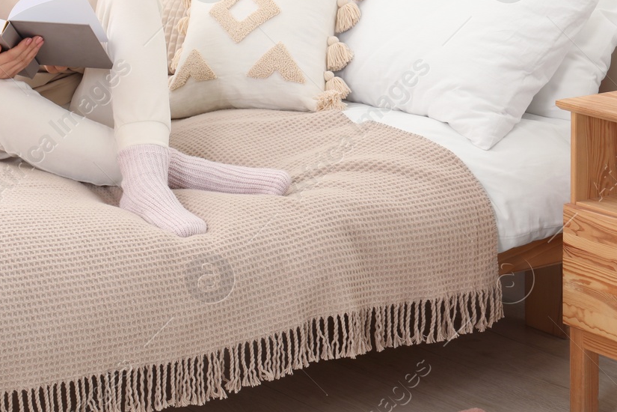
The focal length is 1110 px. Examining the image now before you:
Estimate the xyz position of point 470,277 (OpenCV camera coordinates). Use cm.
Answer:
(26, 12, 181)

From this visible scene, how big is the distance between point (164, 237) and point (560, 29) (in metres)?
0.83

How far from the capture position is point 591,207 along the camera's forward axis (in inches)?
67.8

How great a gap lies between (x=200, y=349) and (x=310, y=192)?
1.05ft

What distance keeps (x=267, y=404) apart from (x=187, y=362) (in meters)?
0.41

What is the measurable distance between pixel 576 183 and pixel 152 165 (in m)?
0.67

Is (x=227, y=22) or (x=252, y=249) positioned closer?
(x=252, y=249)

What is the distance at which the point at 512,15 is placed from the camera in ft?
6.48

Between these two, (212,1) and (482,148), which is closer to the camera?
(482,148)

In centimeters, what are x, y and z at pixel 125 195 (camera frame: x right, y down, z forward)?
(-28, -2, 172)

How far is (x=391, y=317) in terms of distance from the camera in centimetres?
177

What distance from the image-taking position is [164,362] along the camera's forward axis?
1.55 metres

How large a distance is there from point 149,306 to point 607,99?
79cm

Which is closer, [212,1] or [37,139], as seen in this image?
[37,139]

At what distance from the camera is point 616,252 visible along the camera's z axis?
1681 mm

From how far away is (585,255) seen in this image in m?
1.74

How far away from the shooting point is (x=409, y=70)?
6.77ft

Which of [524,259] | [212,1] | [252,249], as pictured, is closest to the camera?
[252,249]

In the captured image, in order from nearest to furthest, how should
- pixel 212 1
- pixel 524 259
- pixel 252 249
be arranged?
1. pixel 252 249
2. pixel 524 259
3. pixel 212 1

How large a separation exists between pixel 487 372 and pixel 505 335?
0.22 m

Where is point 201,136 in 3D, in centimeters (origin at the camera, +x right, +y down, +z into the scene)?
(-19, -13, 202)

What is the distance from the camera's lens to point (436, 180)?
5.92ft

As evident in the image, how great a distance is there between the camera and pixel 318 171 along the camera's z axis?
1.84 metres
